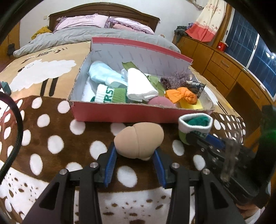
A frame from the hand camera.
Query: camera to the light blue cloth at (103, 75) longer than camera to the beige egg-shaped soft ball at (139, 140)? Return a boolean.
Result: True
Query: quick q: the surface at (191, 157) farther from cam than the brown white-dotted fleece blanket at (51, 130)? Return a boolean.
Result: True
Query: In this picture, how far from the camera is the surface at (119, 32) in mm? Number only.
Result: 671
Query: Between the surface at (49, 122) and the surface at (86, 93), what's closest to the camera?
Result: surface at (49, 122)
Query: Please report the distance between the lens and the surface at (88, 91). Use mm. Number only.
Result: 193
Query: Let me know the depth of the surface at (216, 102). Use mm. Number only.
Result: 346
Query: The surface at (47, 145): less than 200 mm from camera? Return a boolean.
Result: True
